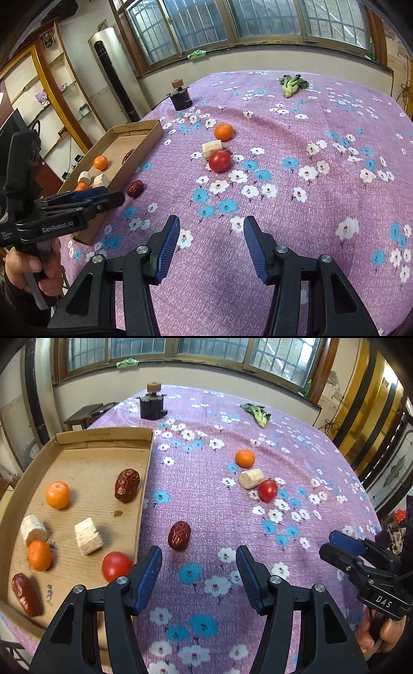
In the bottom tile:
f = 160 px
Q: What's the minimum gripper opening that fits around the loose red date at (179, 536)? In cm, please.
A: 2.1 cm
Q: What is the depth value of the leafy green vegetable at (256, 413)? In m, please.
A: 0.420 m
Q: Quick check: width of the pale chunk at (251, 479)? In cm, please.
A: 2.7 cm
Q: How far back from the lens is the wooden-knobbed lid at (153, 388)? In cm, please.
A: 27.4 cm
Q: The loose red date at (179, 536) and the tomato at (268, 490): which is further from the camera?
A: the tomato
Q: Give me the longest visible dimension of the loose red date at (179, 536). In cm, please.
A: 3.1 cm
